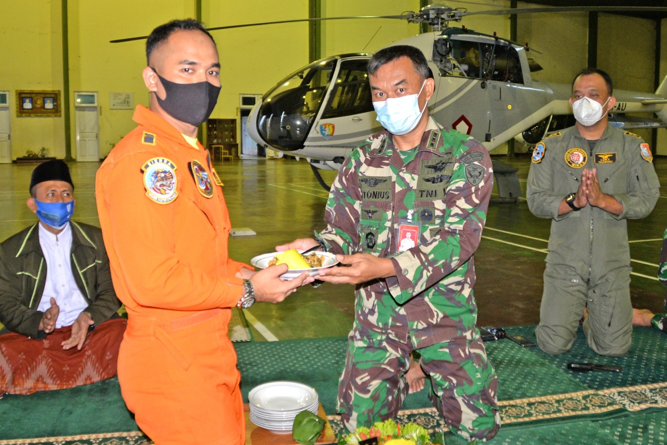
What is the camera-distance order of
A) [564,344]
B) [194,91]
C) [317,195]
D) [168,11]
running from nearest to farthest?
1. [194,91]
2. [564,344]
3. [317,195]
4. [168,11]

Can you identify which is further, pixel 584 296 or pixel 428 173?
pixel 584 296

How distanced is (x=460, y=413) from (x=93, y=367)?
2.16 m

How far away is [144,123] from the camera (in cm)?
179

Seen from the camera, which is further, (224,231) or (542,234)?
(542,234)

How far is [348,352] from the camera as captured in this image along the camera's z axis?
2753 millimetres

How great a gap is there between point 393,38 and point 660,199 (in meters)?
14.4

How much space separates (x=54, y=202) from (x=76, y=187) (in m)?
10.1

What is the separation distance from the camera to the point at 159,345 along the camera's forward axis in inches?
67.7

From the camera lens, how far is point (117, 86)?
68.3 feet

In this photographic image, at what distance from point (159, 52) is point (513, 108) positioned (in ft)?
31.8

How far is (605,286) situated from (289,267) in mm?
2756

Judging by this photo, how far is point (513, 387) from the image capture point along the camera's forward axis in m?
3.44

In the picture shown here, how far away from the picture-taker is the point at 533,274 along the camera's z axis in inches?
241

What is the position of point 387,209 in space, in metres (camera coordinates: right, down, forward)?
(0.25, -0.06, 2.70)

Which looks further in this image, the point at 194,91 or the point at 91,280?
the point at 91,280

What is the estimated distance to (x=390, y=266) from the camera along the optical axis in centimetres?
236

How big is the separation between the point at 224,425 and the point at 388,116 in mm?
1484

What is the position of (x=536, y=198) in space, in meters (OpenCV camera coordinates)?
(1.39, -0.16, 4.00)

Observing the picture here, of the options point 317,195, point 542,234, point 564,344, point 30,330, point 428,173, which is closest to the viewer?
point 428,173

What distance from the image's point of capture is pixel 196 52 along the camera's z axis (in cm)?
181

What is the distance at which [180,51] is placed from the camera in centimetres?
180

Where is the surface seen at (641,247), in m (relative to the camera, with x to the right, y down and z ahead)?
(3.88, 0.32, 7.39)
